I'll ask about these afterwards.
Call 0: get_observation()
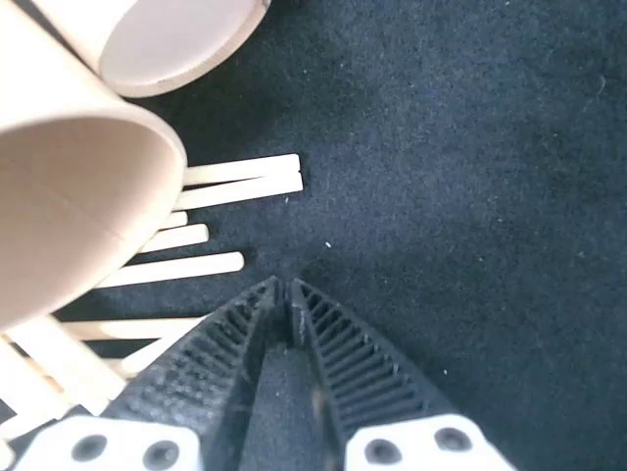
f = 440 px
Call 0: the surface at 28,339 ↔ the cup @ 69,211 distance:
1.7 inches
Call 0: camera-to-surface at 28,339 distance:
5.5 inches
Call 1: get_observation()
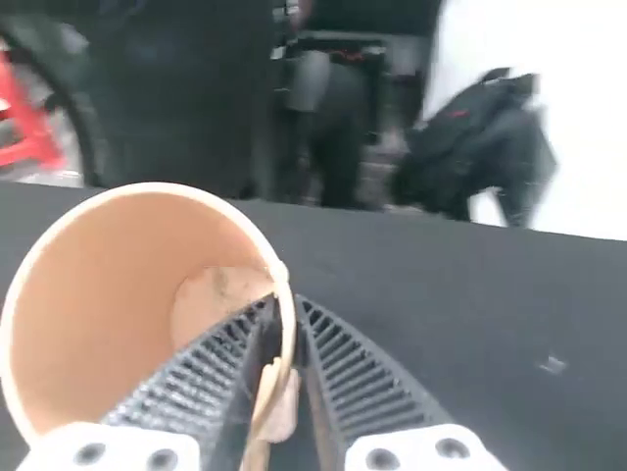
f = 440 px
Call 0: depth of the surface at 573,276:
5.5 inches
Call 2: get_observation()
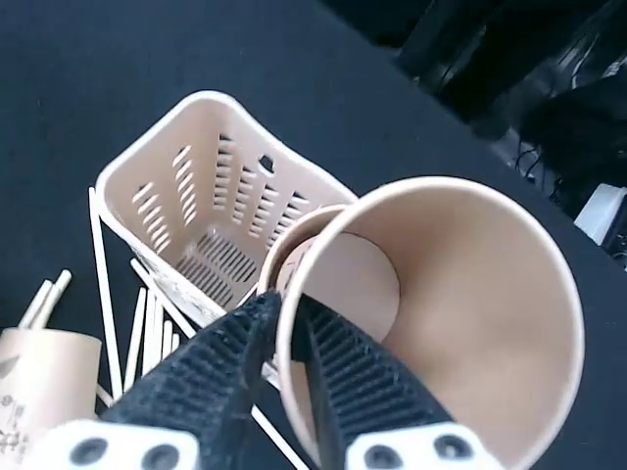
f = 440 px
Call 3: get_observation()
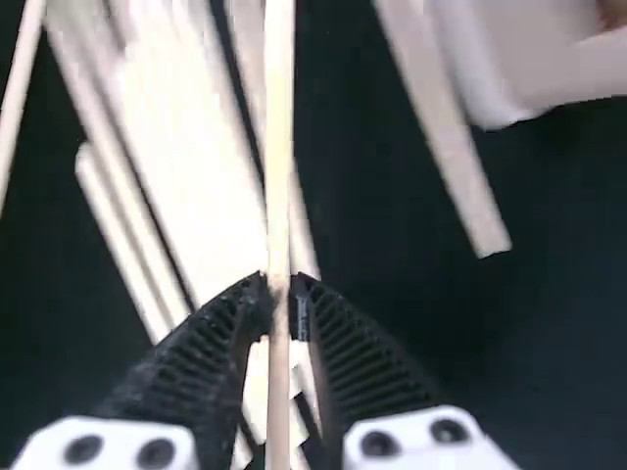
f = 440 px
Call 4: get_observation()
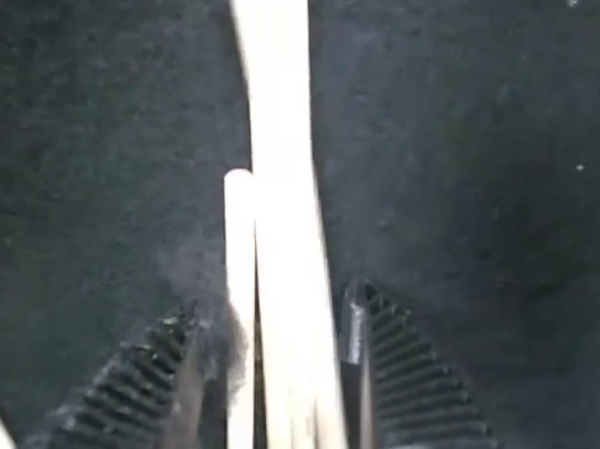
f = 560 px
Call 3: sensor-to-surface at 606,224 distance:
8.9 inches
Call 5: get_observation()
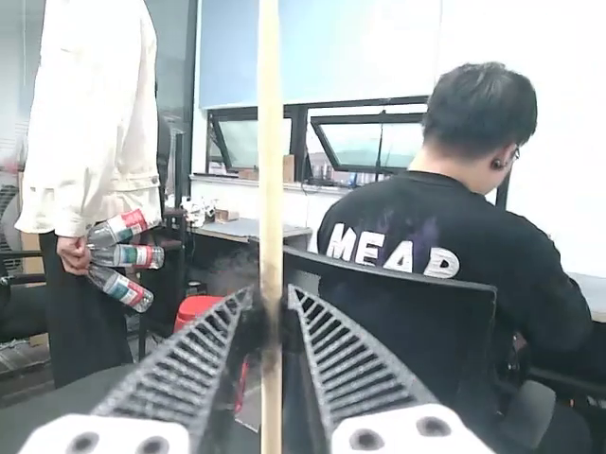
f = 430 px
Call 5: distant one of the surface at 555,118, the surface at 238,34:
the surface at 238,34
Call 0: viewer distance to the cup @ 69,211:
5.4 inches
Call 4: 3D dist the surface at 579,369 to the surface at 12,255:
5.0 inches
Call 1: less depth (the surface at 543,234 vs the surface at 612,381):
the surface at 612,381
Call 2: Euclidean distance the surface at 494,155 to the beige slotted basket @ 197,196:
10.2 inches
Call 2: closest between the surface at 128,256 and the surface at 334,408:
the surface at 334,408
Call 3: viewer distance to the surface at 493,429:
8.8 inches
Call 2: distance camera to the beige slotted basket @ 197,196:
10.8 inches
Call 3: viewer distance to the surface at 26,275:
6.9 inches
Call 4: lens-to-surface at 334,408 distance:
4.8 inches
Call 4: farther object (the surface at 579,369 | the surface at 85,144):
the surface at 579,369
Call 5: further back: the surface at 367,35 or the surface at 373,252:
the surface at 367,35
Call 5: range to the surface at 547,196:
67.5 inches
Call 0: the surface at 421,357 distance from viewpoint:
5.7 inches
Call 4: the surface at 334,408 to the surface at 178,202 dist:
2.2 inches
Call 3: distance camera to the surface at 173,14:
7.0 inches
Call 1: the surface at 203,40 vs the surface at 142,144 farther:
the surface at 142,144
